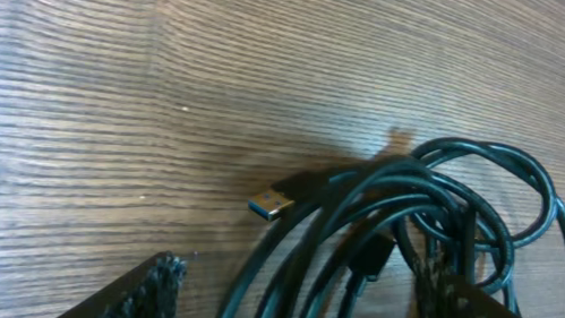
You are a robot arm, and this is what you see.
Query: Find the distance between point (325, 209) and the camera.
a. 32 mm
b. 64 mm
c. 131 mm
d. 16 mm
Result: c
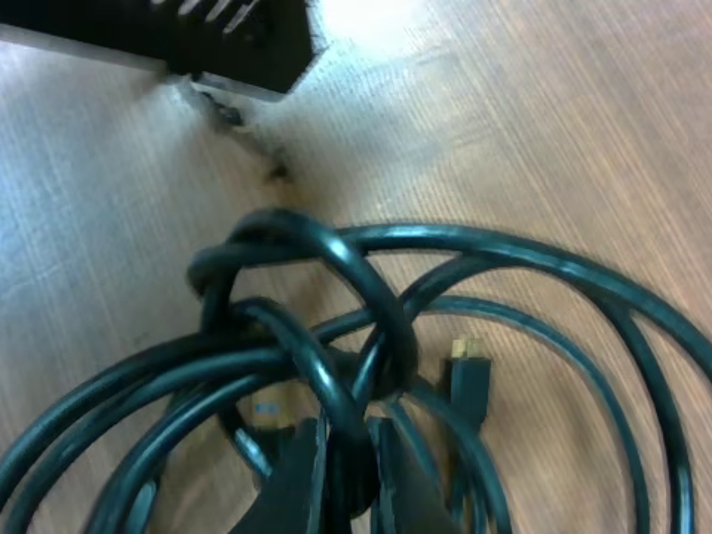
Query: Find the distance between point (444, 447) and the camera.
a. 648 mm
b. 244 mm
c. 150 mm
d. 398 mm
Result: c
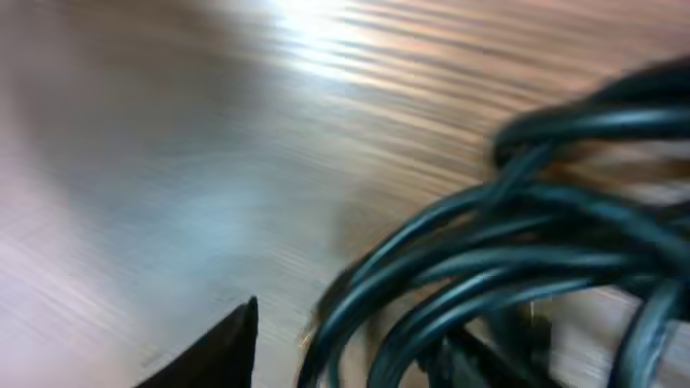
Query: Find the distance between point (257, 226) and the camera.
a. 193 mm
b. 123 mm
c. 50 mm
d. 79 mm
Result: b
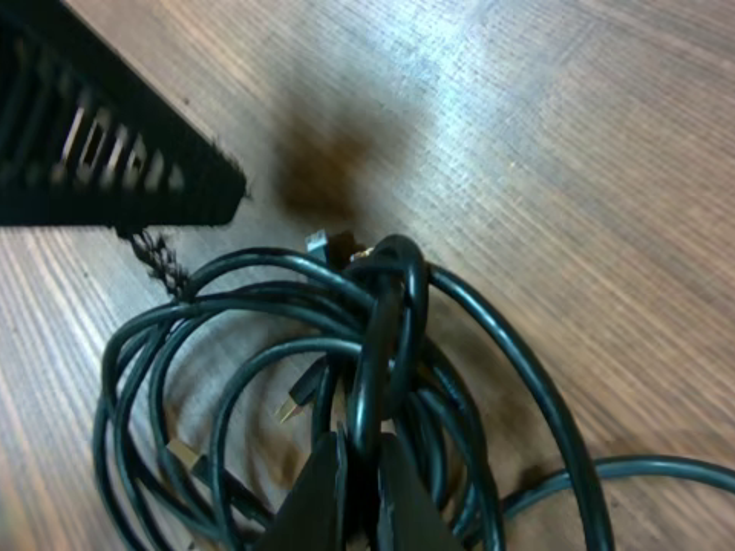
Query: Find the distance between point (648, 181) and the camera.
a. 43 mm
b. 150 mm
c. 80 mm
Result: b
